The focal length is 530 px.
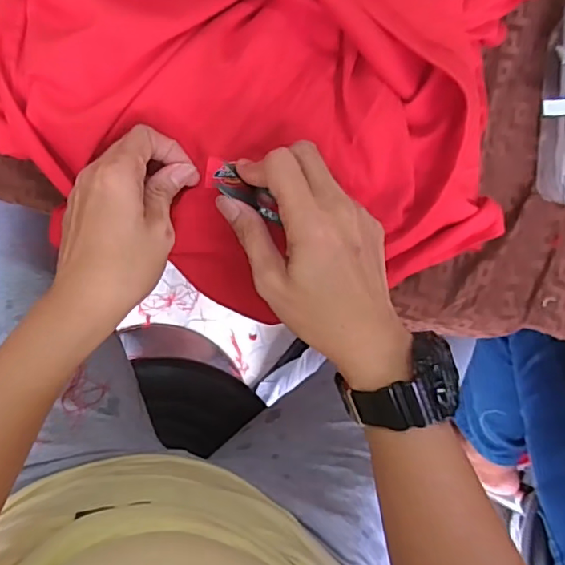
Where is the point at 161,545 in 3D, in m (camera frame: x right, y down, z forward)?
(-0.084, 0.178, 0.351)

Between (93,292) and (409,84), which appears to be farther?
(409,84)

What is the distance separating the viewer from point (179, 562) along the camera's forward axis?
340 mm

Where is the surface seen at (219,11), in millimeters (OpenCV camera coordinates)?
(-43, -174, 337)

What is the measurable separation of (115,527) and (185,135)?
27.8 cm

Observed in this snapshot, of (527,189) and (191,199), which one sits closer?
(191,199)

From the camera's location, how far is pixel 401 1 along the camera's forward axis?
1.191ft

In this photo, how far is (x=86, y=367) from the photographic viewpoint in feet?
1.647

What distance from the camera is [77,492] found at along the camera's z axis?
1.329 feet

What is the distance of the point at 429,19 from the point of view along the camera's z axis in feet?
1.212

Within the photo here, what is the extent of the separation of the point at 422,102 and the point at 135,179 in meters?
0.204

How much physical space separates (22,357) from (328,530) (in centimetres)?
33.1

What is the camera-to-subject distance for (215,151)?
352 mm

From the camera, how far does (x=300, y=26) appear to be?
1.178 feet

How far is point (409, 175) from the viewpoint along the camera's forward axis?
0.393 meters

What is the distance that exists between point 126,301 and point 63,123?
0.455 ft

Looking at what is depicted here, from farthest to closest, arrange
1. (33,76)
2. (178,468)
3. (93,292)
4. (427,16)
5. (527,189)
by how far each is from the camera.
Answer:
1. (527,189)
2. (178,468)
3. (427,16)
4. (33,76)
5. (93,292)

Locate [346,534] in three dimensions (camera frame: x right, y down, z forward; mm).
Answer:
(50, 223, 491)

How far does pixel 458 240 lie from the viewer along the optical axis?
433 mm

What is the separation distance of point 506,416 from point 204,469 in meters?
0.542

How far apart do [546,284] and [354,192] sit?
203 millimetres

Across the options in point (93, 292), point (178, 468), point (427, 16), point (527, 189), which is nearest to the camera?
point (93, 292)

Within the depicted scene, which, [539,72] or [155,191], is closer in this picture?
[155,191]
